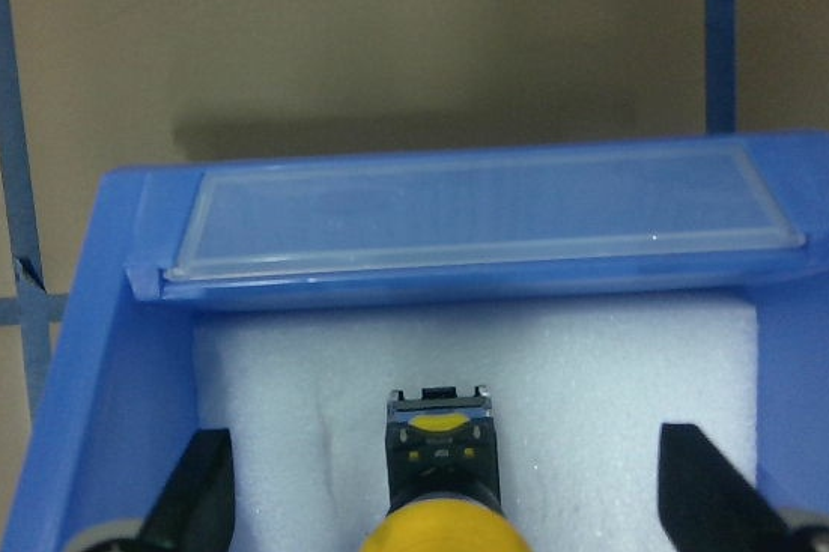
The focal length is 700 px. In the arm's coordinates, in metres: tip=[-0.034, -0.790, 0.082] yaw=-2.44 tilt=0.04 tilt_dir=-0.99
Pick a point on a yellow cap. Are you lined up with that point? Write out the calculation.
Yellow cap: pixel (437, 524)
Spot straight below the gripper: (440, 445)
Offset right in the picture ≈ -0.002 m
Offset up in the picture ≈ -0.004 m
Picture right, in the arm's axes = (cos(yaw), sin(yaw)) = (cos(-2.44), sin(-2.44)) = (-0.764, -0.645)
Picture up, in the arm's axes = (-sin(yaw), cos(yaw)) = (0.645, -0.764)
Move = offset right × picture right + offset up × picture up = -0.002 × (-0.764, -0.645) + (-0.004) × (0.645, -0.764) = (-0.001, 0.004) m
Target = tip + move = (-0.034, -0.790) + (-0.001, 0.004) = (-0.035, -0.786) m
Length of the move = √((-0.001)² + 0.004²) = 0.004 m
Lined up (within 0.02 m)? 0.004 < 0.02, so yes
